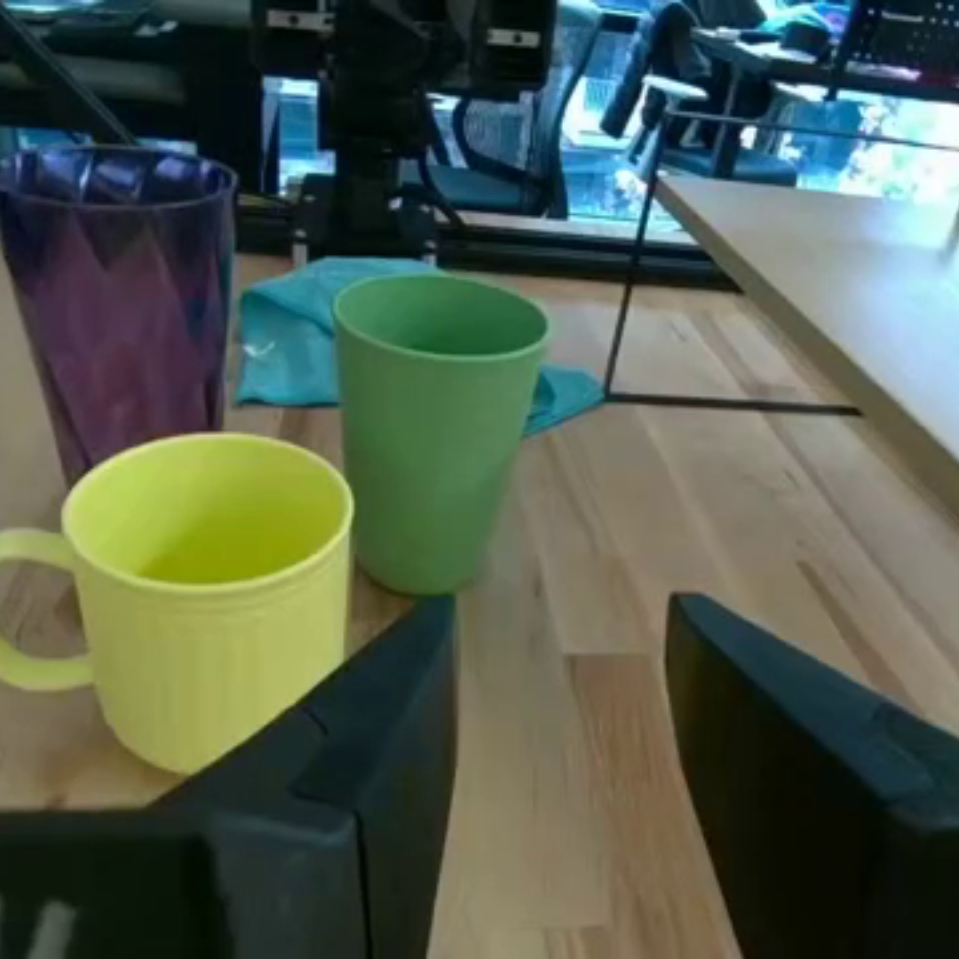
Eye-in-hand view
Which gripper side, right or left, should face away from the yellow-green mug for a sideways push, as the camera sees it?
Right.
Turn this photo 90° to the right: does the green cup end up above or below the yellow-green mug?
Below.
